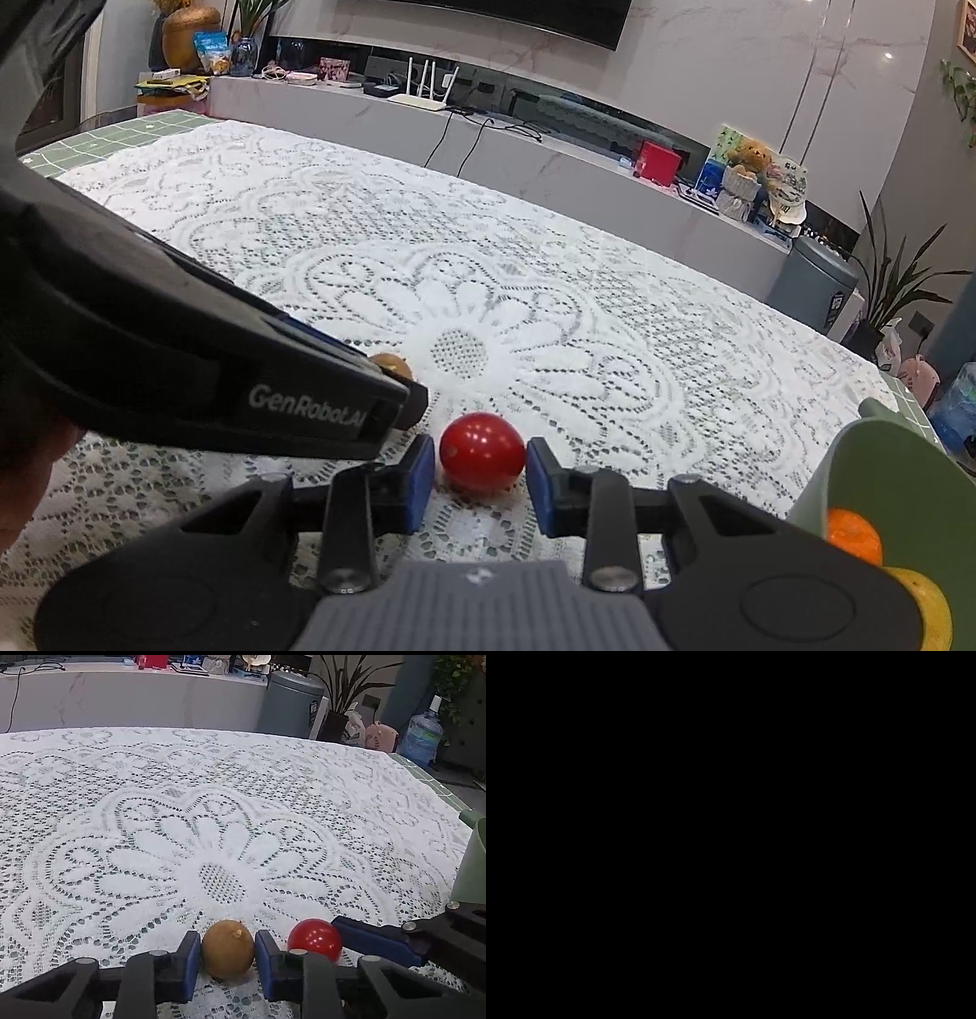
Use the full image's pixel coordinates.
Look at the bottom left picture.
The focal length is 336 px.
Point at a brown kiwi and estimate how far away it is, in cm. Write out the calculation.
Pixel: (228, 949)
Edge pixels: (225, 919), (229, 980)
Span in pixels = sqrt((229 - 225)^2 + (980 - 919)^2) = 61 px
Physical span ≈ 2.7 cm
Distance from the camera = focal length * physical span / span in pixels = 336 * 2.7 / 61 = 14.9 cm
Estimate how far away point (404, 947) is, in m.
0.14
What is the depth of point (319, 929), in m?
0.16
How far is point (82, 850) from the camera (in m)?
0.21
